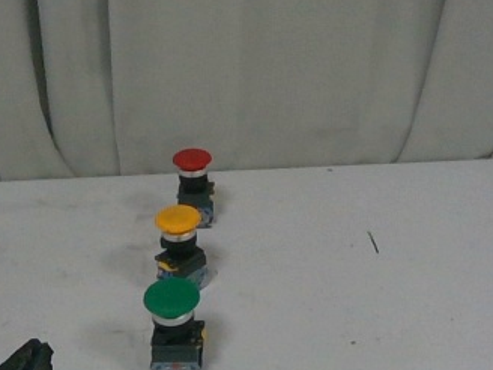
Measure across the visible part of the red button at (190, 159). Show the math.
Physical size ≈ 3.7 cm
Edges: (173, 159), (211, 159)
Size in pixels = 211 - 173 = 38 px
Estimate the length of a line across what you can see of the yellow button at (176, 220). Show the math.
Physical size ≈ 3.6 cm
Edges: (155, 220), (199, 220)
Size in pixels = 199 - 155 = 44 px
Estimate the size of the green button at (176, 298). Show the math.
Physical size ≈ 3.6 cm
Edges: (145, 298), (199, 298)
Size in pixels = 199 - 145 = 54 px
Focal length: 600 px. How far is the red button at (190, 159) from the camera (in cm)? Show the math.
Depth = focal length × physical size / size in pixels = 600 × 3.7 / 38 = 58.4 cm
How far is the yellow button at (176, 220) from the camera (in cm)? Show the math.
Depth = focal length × physical size / size in pixels = 600 × 3.6 / 44 = 49.1 cm
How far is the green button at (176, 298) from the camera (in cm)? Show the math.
Depth = focal length × physical size / size in pixels = 600 × 3.6 / 54 = 40.0 cm
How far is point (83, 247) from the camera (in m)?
0.591
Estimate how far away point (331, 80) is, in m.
0.644
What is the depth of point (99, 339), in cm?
47.9
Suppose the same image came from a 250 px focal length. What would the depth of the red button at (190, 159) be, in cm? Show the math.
Depth = focal length × physical size / size in pixels = 250 × 3.7 / 38 = 24.3 cm
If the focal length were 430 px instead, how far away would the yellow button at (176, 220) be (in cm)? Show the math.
Depth = focal length × physical size / size in pixels = 430 × 3.6 / 44 = 35.2 cm
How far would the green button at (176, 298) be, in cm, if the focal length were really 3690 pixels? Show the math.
Depth = focal length × physical size / size in pixels = 3690 × 3.6 / 54 = 246.0 cm
